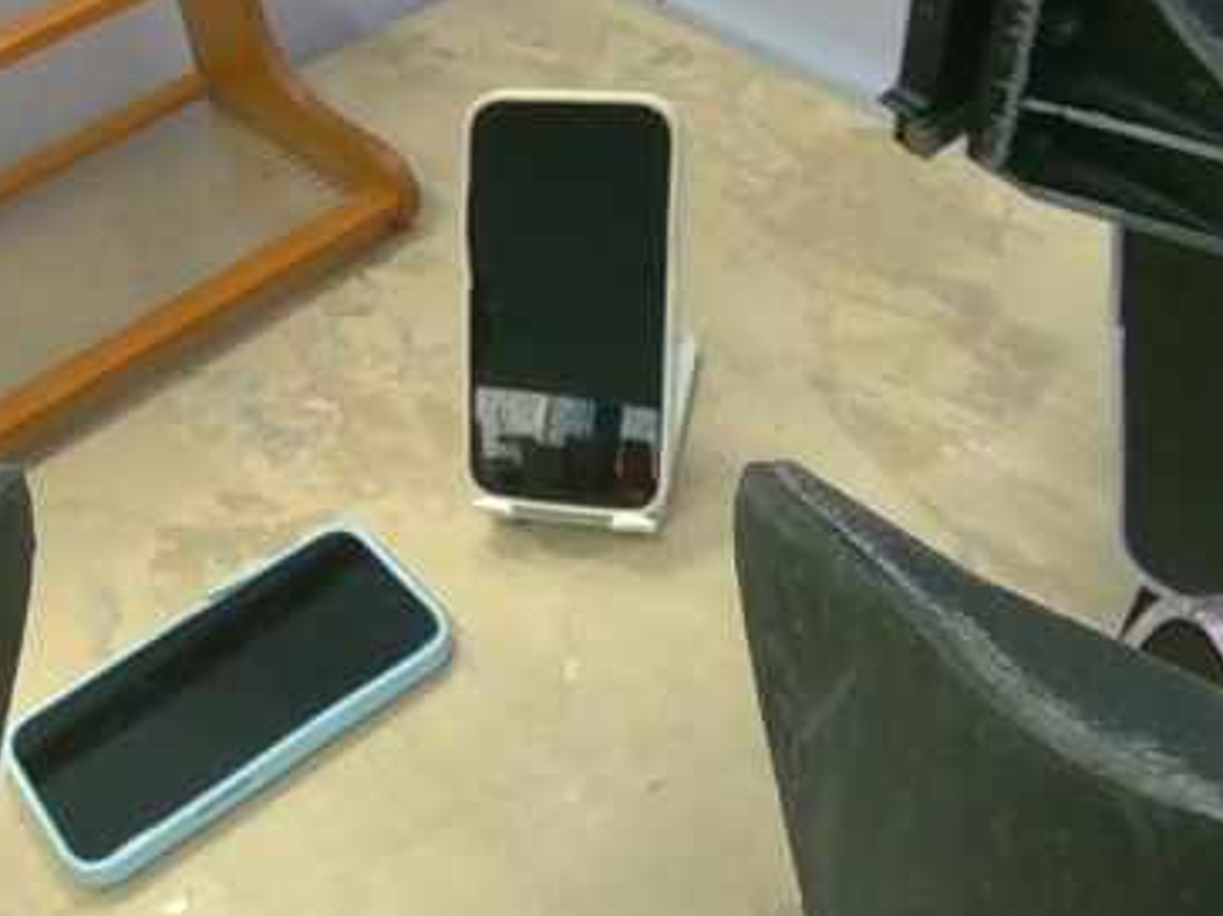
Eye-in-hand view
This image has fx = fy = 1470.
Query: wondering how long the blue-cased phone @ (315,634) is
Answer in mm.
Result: About 151 millimetres.
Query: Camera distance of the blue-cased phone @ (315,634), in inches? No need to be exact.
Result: About 21 inches.
